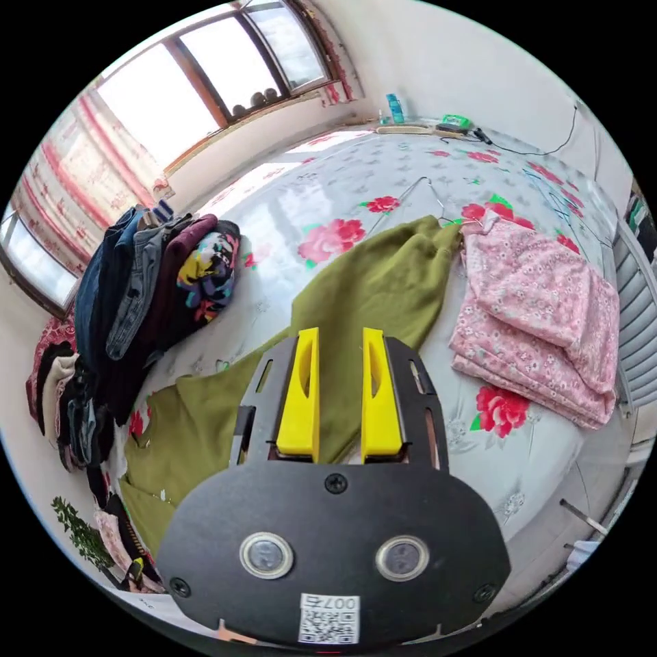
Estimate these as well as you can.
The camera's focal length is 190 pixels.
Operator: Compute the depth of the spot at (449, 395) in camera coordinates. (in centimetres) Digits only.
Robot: 21.4
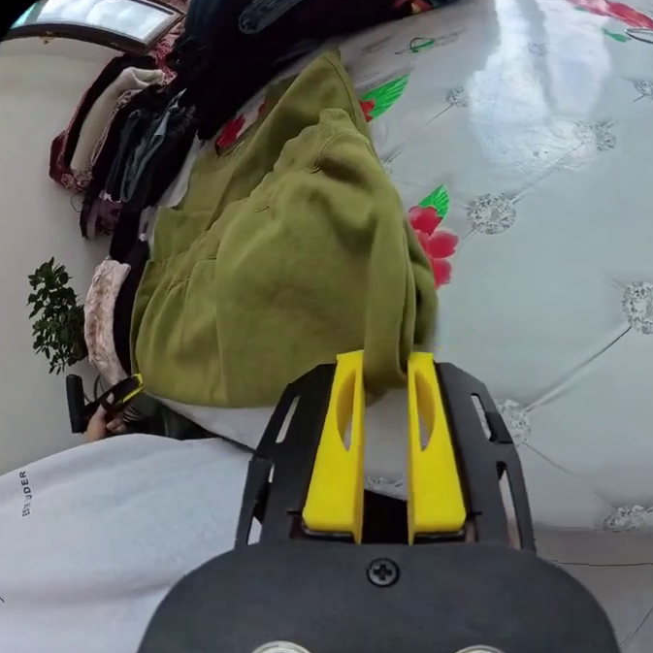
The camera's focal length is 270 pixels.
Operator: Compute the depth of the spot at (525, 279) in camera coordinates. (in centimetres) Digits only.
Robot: 15.5
